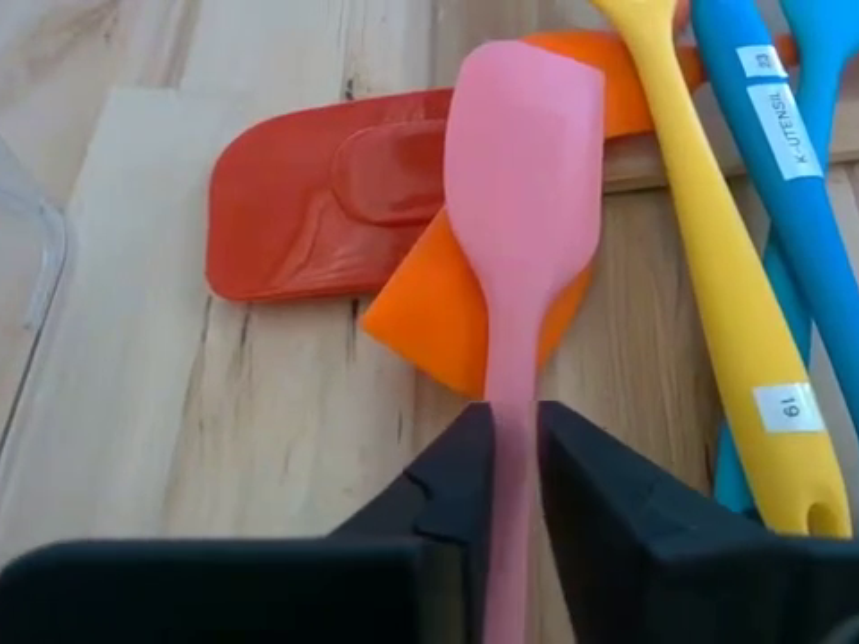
A curtain drawn across the picture starting from the left side would cover which first, the yellow spoon at 784,446 or the pink spatula at 525,118?
the pink spatula
Sweeping the yellow spoon at 784,446 farther from the pink spatula at 525,118: fingers go on which side of the yellow spoon at 784,446, left or right, in the camera view?
left
